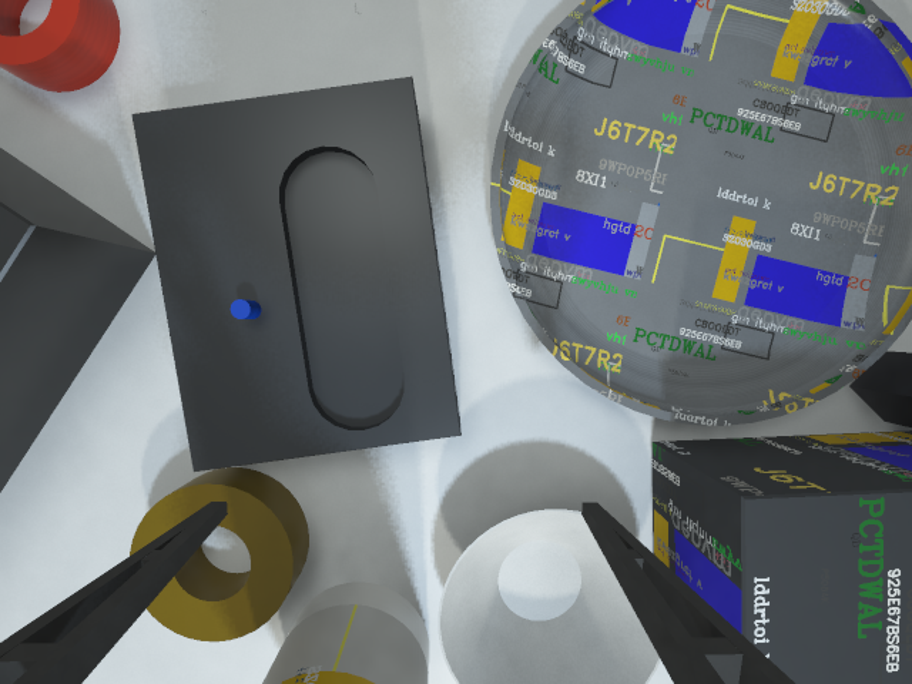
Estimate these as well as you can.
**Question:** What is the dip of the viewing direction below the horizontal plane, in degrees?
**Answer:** 87 deg

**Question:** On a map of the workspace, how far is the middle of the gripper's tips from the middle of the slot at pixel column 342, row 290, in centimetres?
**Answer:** 7.2 centimetres

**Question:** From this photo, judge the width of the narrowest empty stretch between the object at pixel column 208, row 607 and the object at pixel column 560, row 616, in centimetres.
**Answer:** 6.1 centimetres

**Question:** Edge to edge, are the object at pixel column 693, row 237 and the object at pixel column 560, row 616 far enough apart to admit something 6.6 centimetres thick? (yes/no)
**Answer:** No

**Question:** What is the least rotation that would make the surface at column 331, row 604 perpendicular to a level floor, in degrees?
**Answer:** 1 deg

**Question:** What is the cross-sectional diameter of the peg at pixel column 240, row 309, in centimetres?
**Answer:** 0.7 centimetres

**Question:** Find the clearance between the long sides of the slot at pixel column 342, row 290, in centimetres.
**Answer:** 3.6 centimetres

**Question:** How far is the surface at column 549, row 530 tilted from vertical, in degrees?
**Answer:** 45 deg

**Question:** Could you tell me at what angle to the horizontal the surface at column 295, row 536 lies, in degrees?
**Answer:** 89 deg

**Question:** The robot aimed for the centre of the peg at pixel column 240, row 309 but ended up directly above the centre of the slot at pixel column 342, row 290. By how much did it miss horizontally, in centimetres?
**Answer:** 3.5 centimetres

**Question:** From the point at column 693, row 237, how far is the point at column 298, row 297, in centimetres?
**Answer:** 16.7 centimetres

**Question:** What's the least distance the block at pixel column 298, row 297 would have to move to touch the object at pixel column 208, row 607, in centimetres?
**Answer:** 0.8 centimetres

